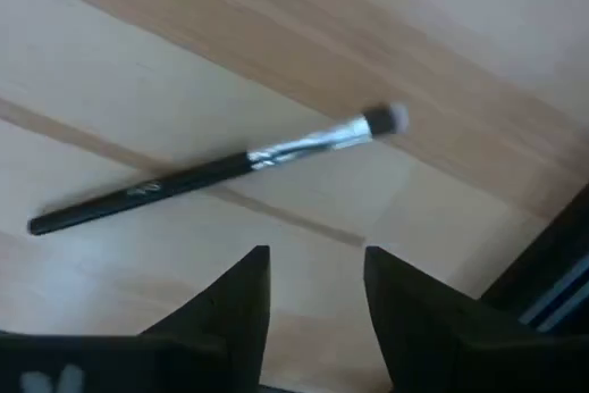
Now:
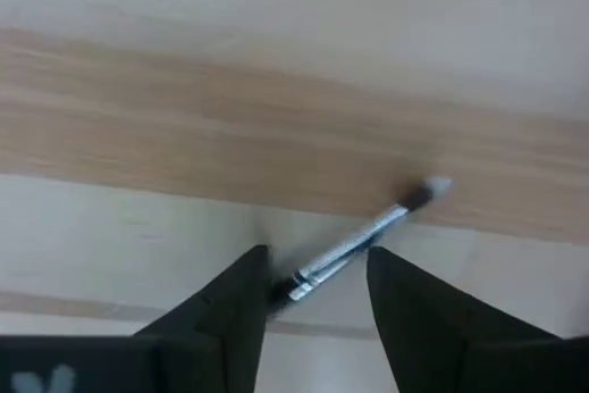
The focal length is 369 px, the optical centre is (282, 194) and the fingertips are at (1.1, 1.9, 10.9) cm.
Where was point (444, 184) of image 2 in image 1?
[407, 120]
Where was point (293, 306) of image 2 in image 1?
[250, 178]
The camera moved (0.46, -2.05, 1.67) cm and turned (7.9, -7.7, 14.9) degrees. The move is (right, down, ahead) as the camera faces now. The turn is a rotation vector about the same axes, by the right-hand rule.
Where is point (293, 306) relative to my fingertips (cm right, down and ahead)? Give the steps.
Same point in image 1: (250, 178)
Lens distortion: small
Without the rotation = (250, 178) rotated by (-7.9, 7.7, -14.9) degrees = (303, 231)
Disparity in y = 231 - 306 = -75 px
Pixels from centre = 231 - 194 = 37 px
Depth = (focal length × move down - pixels from centre × move ahead) / disparity = (369 × (-2.05) - 37 × 1.67) / (-75) = (-756.45 - 61.79) / (-75) = -818.24 / (-75) = 10.9 cm
Right of the camera = (x - centre x) × depth / focal length = (293 - 282) × 10.9 / 369 = 0.3 cm
Down from the camera = (y - centre y) × depth / focal length = (306 - 194) × 10.9 / 369 = 3.3 cm
From the fingertips = (right, down, depth) - fingertips = (0.3, 3.3, 10.9) - (1.1, 1.9, 10.9) = (-0.8, 1.4, 0.0) cm
Is that point where the fingertips would close? maybe
